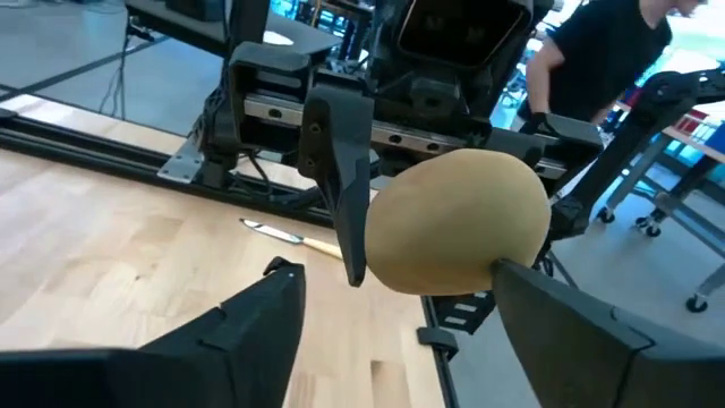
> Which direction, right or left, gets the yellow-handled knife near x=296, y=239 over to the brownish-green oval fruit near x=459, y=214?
right
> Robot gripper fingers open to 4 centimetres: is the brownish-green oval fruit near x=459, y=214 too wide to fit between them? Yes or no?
yes
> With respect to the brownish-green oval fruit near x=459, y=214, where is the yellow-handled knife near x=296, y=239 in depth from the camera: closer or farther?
farther
